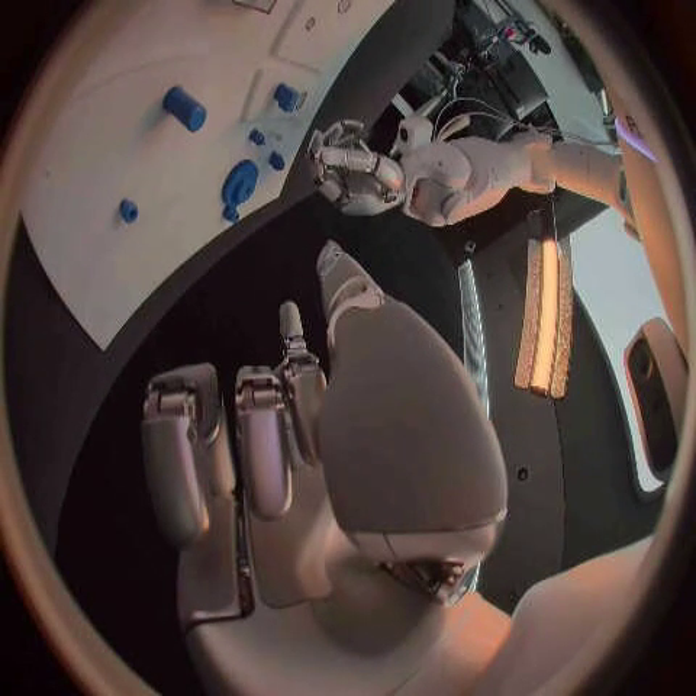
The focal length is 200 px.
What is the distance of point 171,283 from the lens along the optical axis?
231 mm

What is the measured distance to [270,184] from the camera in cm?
30.4

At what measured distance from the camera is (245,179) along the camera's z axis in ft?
0.686

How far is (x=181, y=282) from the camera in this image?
0.255 m

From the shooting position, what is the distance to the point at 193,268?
267 millimetres

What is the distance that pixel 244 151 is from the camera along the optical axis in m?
0.183

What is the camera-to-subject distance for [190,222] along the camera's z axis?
0.185 metres

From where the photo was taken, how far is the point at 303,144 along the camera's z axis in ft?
0.941

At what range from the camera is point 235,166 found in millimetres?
190

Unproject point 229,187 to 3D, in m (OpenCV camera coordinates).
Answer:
(-0.149, -0.170, 0.199)
